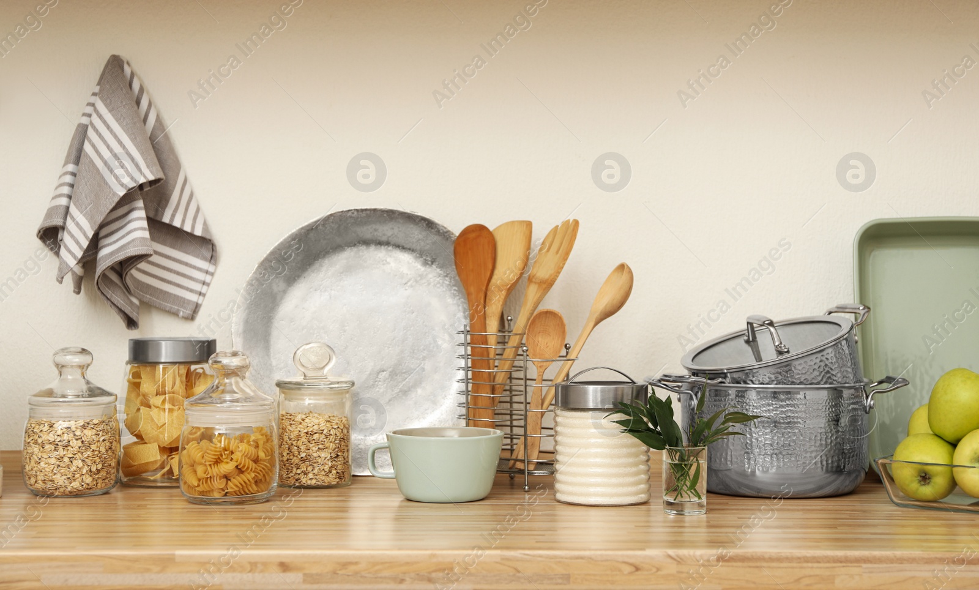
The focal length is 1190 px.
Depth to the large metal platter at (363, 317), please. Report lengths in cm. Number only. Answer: 150.5
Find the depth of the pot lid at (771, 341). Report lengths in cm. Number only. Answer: 135.9
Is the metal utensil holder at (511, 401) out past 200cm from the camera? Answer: No
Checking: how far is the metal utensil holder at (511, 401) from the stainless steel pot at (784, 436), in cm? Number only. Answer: 33.2
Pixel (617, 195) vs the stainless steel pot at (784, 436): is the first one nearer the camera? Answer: No
